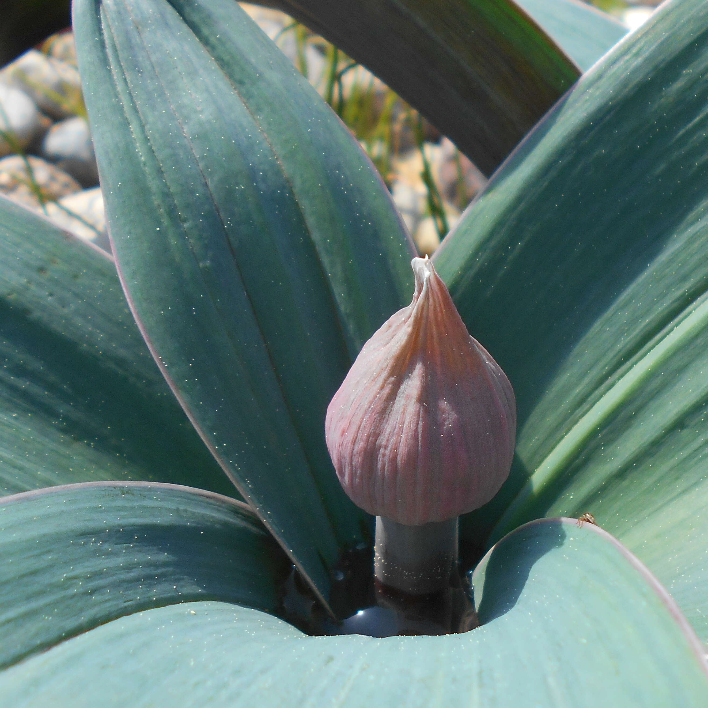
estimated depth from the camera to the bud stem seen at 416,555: 0.207 meters
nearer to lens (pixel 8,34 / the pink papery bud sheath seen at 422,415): the pink papery bud sheath seen at 422,415
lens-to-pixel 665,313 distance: 0.215 meters
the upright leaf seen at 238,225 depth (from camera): 0.215 meters
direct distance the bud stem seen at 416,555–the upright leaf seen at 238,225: 0.067 meters
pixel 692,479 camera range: 0.201 meters
